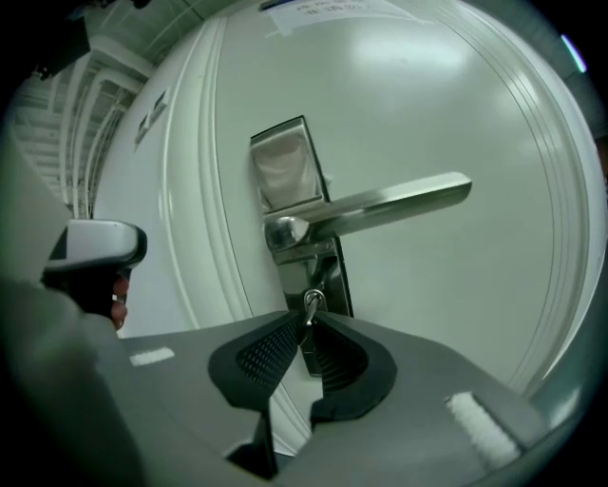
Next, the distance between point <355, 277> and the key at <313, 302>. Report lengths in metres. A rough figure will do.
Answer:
approx 0.05 m
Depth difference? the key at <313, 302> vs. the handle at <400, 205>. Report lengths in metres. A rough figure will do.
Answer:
Depth difference is 0.08 m.
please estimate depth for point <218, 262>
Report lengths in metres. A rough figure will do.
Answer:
Roughly 0.17 m.
